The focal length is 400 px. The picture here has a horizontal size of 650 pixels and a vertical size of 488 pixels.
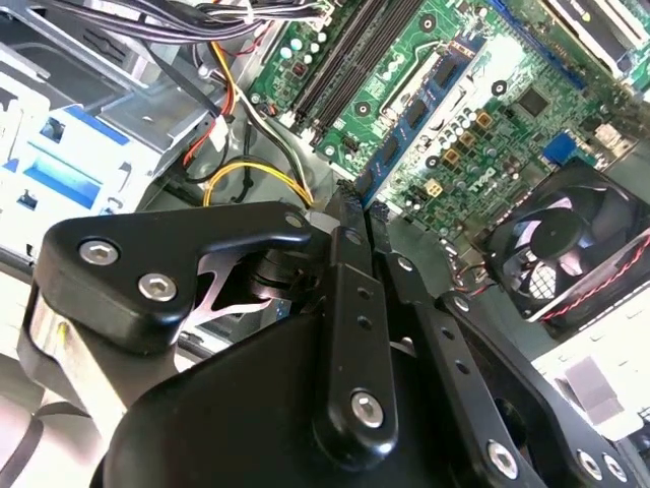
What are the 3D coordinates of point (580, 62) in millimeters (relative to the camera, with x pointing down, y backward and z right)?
(-113, -251, 162)

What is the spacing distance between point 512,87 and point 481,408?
300 millimetres

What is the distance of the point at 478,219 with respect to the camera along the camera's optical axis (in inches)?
14.43

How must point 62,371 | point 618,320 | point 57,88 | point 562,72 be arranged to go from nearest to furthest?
point 62,371 → point 57,88 → point 618,320 → point 562,72

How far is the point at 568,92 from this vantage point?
307mm

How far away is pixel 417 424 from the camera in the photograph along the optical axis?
0.073 metres

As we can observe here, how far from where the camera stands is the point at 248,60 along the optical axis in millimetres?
307

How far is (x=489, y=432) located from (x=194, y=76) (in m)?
0.310

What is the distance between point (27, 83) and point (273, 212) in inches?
4.58

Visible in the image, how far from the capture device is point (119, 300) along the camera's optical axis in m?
0.068

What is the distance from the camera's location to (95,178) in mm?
187

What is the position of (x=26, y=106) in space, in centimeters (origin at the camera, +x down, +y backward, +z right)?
(-5.2, -15.2, -11.3)

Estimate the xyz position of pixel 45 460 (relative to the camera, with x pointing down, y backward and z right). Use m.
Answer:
(0.189, -0.346, -0.241)

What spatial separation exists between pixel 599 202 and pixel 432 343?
0.229m

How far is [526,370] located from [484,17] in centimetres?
27.2

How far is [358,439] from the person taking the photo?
2.29 inches

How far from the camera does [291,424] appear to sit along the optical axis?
0.206 feet

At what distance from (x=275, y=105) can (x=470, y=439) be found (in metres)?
0.296

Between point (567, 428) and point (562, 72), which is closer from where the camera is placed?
point (567, 428)

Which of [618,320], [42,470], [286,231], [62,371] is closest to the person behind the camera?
[62,371]

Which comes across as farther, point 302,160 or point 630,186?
point 302,160

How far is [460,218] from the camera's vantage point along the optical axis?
14.46 inches
